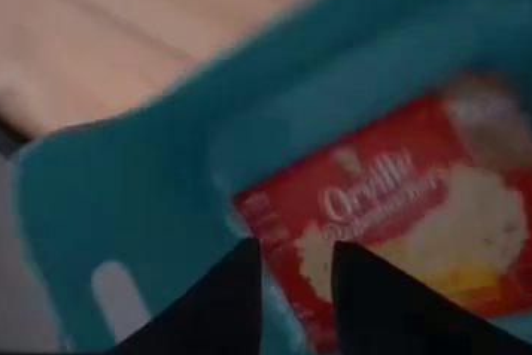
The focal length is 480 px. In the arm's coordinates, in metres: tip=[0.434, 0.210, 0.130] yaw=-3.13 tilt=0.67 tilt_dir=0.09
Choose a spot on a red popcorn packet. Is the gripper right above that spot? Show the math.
Red popcorn packet: pixel (434, 187)
Spot straight below the gripper: (472, 133)
Offset right in the picture ≈ -0.011 m
Offset up in the picture ≈ -0.027 m
Picture right, in the arm's axes = (cos(yaw), sin(yaw)) = (cos(-3.13), sin(-3.13)) = (-1.000, -0.012)
Picture up, in the arm's axes = (-sin(yaw), cos(yaw)) = (0.012, -1.000)
Move = offset right × picture right + offset up × picture up = -0.011 × (-1.000, -0.012) + (-0.027) × (0.012, -1.000) = (0.011, 0.027) m
Goal = tip + move = (0.434, 0.210) + (0.011, 0.027) = (0.445, 0.237) m
Distance to move = √(0.011² + 0.027²) = 0.029 m
Lined up (within 0.02 m)? 0.029 ≥ 0.02, so no
